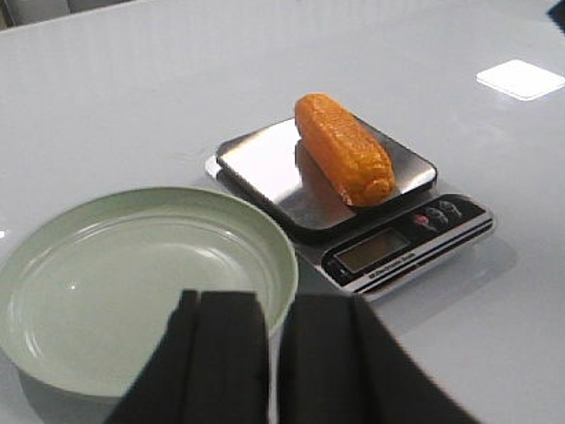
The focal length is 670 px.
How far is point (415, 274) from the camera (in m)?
0.458
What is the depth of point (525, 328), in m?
0.447
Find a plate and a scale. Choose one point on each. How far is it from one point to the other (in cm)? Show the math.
Plate: pixel (87, 291), depth ≈ 46.3 cm
Scale: pixel (370, 249), depth ≈ 47.2 cm
Difference across the image ≈ 19.7 cm
Depth difference = 47.2 - 46.3 = 0.9 cm
Total distance = √(difference across the image² + depth difference²) = √(19.7² + 0.9²) = 19.7 cm
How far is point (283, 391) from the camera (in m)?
0.092
